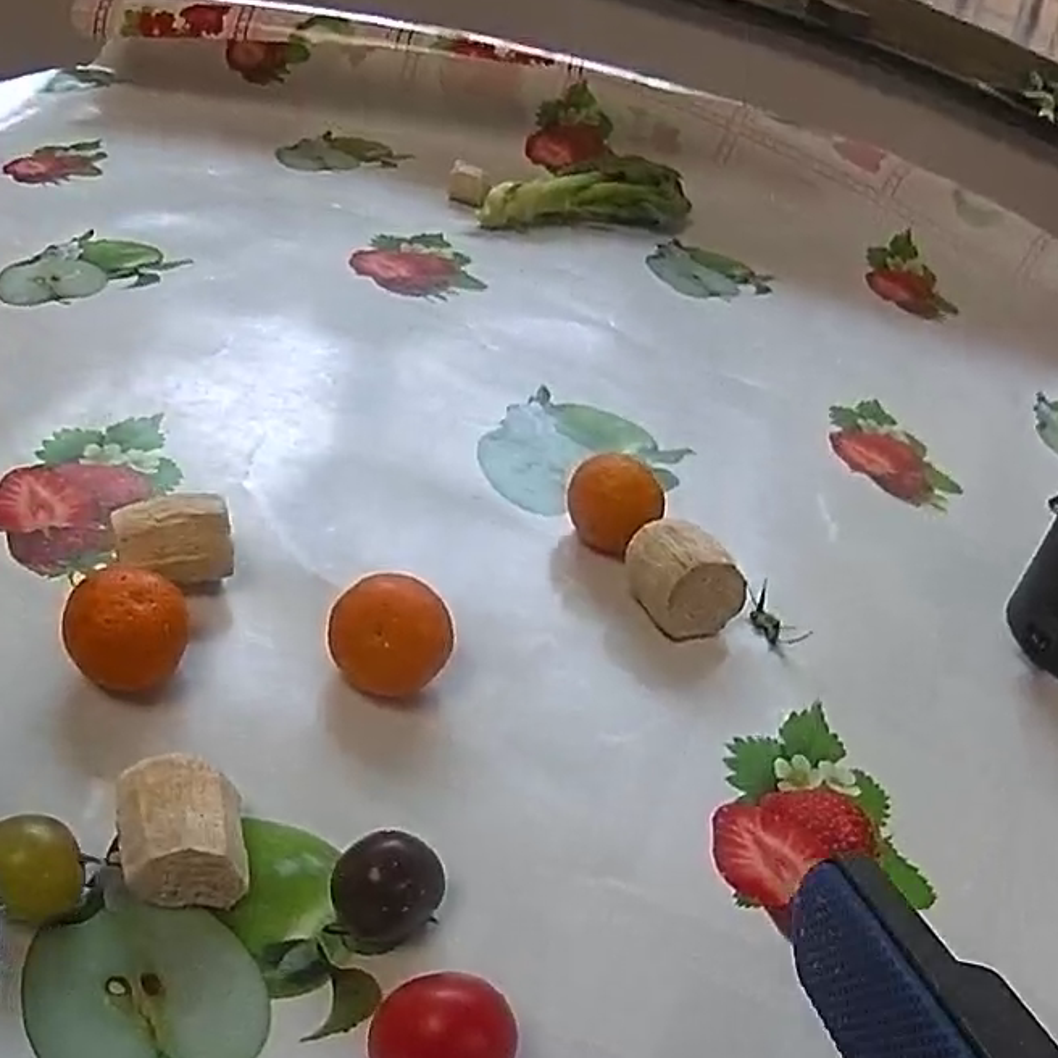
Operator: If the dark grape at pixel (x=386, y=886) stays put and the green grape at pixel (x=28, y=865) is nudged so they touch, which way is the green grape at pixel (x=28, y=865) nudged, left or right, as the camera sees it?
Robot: right
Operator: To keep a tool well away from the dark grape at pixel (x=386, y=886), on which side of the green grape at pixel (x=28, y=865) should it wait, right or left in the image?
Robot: left
